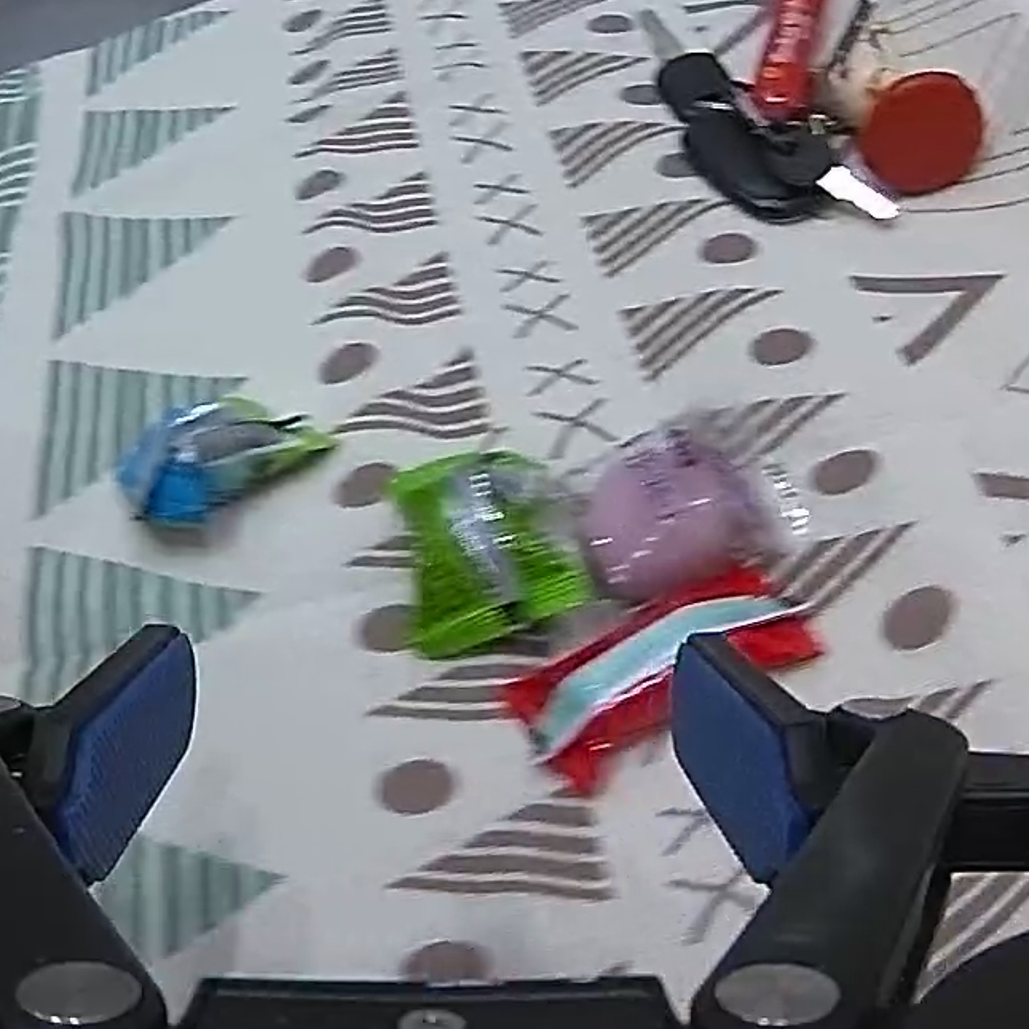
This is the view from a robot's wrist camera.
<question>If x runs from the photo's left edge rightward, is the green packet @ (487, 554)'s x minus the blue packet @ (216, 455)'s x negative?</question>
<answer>No</answer>
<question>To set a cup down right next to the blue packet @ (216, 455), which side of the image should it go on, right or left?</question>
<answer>Left</answer>
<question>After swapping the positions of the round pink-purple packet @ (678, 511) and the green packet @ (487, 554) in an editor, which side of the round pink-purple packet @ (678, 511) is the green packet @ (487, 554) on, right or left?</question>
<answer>Right</answer>
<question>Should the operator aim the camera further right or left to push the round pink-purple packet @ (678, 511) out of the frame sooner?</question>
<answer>Left</answer>
